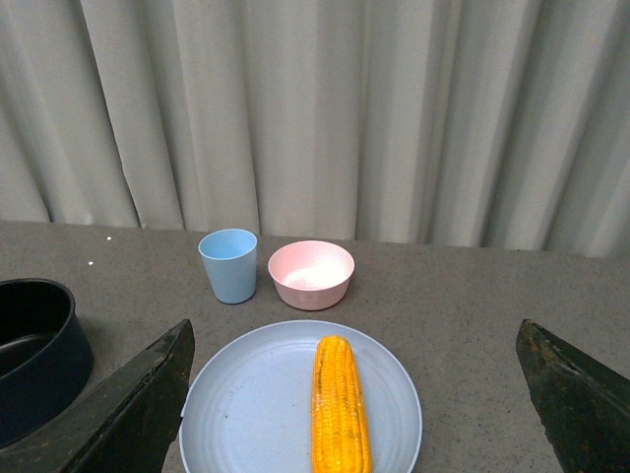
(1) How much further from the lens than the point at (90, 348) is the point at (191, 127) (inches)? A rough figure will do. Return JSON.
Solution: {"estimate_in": 6}
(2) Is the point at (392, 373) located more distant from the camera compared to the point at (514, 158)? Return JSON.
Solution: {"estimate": false}
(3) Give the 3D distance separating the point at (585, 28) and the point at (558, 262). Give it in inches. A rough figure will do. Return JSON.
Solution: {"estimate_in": 13}
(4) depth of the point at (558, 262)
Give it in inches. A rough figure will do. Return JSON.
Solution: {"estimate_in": 25}
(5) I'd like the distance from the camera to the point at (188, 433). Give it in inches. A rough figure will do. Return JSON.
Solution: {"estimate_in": 14}
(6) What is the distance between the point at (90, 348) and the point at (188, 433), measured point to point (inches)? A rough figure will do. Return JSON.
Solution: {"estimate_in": 7}
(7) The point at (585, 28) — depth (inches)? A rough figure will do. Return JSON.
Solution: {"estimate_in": 20}
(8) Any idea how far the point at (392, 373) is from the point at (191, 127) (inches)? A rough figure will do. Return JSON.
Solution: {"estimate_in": 18}
